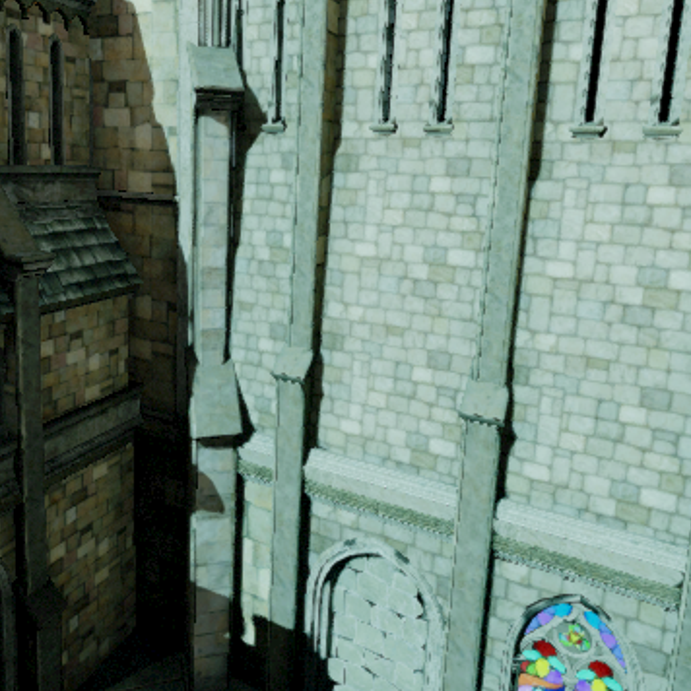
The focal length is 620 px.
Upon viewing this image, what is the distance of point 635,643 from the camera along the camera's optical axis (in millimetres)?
10533

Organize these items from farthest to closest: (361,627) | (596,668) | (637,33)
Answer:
(361,627)
(596,668)
(637,33)

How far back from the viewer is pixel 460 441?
1103 cm

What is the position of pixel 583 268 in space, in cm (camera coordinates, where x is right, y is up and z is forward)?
(359, 123, 981)

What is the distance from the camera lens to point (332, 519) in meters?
12.3

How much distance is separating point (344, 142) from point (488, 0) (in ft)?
10.5

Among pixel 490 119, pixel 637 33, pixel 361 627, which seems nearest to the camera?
pixel 637 33

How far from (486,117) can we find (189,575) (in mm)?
10779

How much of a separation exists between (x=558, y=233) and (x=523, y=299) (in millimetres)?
1161

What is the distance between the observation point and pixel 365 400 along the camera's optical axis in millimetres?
11558

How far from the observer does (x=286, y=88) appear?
11.0 meters

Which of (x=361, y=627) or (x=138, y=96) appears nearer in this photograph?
(x=138, y=96)

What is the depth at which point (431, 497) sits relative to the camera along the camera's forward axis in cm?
1109

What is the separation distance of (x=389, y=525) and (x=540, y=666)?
3353 millimetres

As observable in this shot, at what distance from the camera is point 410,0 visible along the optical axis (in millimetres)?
9785

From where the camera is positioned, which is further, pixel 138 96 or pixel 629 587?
pixel 138 96

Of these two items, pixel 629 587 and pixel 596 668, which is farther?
pixel 596 668

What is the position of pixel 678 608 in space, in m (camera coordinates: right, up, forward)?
(4.74, -3.70, 10.07)

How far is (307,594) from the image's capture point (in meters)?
12.9

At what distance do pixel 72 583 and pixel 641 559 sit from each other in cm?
1021

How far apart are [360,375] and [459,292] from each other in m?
2.37

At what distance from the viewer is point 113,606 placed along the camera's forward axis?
46.0 ft

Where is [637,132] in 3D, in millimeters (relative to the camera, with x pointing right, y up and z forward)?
(4219, 3143, 9163)
